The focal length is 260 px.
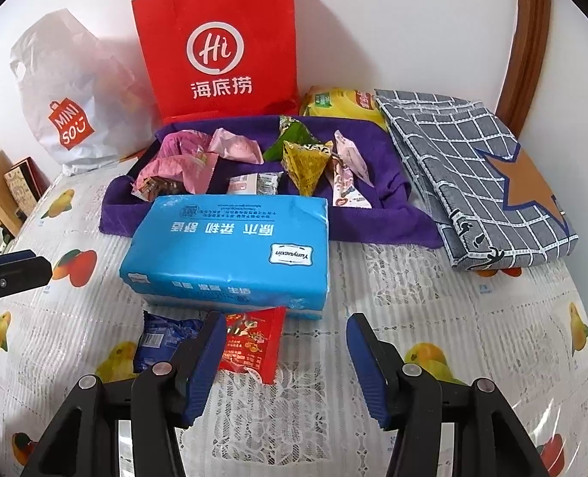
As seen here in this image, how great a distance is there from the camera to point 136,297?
0.700 ft

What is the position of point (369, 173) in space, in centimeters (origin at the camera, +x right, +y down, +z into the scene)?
(9.2, -7.9, 30.7)

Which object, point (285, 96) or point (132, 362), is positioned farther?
point (285, 96)

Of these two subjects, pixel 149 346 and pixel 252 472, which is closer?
pixel 252 472

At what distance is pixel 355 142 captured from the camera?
1.170ft

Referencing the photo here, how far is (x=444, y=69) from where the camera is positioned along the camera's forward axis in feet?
1.243

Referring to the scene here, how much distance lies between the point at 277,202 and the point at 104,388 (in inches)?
6.66

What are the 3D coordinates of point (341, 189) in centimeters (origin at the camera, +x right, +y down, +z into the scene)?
(5.1, -5.3, 28.0)

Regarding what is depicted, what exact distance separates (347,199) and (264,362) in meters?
0.181

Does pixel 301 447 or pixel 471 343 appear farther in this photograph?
pixel 471 343

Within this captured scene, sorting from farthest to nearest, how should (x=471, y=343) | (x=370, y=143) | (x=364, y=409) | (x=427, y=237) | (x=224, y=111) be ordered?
(x=224, y=111) → (x=370, y=143) → (x=427, y=237) → (x=471, y=343) → (x=364, y=409)

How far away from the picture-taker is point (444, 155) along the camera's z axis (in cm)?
31.3

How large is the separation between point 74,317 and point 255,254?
213mm

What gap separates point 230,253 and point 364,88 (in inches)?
16.99

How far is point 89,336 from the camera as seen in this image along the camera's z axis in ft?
0.599

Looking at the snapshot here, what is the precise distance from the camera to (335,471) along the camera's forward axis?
0.397ft

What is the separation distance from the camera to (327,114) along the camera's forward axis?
1.229 feet

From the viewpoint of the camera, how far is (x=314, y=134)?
37.1 centimetres

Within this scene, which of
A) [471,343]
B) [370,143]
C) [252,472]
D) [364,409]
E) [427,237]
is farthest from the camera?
[370,143]

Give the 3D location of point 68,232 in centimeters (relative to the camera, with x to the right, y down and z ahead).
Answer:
(-31.8, -1.3, 27.2)

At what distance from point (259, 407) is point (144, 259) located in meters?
0.135

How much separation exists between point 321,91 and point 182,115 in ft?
0.772

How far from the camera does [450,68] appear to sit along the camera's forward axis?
375mm
